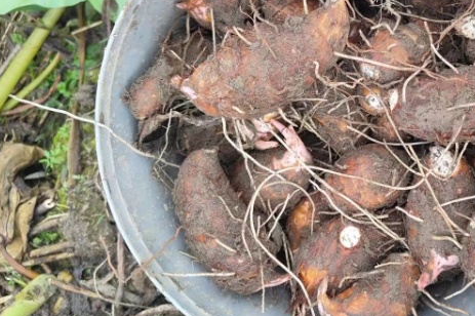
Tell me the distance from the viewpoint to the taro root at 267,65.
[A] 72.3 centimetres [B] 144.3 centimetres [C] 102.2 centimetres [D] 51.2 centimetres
A

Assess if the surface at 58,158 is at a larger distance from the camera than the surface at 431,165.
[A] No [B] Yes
B

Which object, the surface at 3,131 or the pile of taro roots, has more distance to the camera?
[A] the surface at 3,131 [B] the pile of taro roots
A

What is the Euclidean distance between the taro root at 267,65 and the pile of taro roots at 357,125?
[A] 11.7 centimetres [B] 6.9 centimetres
A

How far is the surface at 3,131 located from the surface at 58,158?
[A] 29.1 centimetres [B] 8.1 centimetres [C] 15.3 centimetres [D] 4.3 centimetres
B

